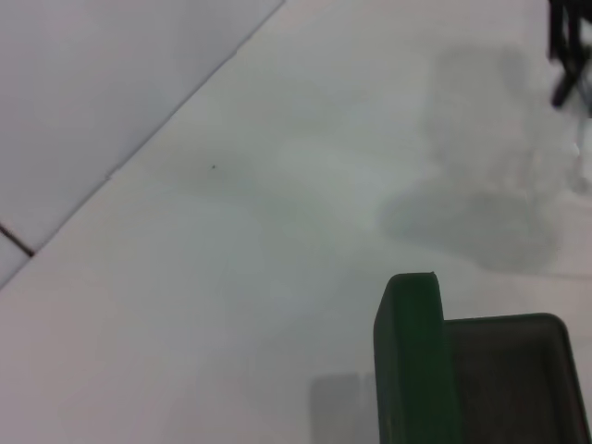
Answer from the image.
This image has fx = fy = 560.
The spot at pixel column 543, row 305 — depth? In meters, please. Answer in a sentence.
Measured from the camera, the spot at pixel column 543, row 305 is 0.330 m away.
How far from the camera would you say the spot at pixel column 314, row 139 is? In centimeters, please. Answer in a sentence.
From the lens, the spot at pixel column 314, row 139 is about 43.7 cm away.
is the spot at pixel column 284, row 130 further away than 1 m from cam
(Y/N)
N
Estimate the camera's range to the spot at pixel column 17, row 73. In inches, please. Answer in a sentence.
The spot at pixel column 17, row 73 has a depth from the camera of 13.9 in.
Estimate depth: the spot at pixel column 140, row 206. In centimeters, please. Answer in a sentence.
The spot at pixel column 140, row 206 is at a depth of 43.7 cm.
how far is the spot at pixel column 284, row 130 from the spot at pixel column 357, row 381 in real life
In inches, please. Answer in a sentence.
A straight line from the spot at pixel column 357, row 381 to the spot at pixel column 284, row 130 would be 8.2 in long.
